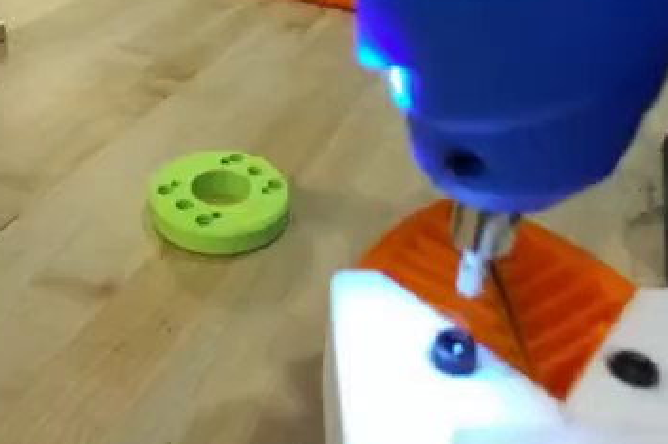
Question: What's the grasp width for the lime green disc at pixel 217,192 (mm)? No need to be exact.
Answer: 85 millimetres

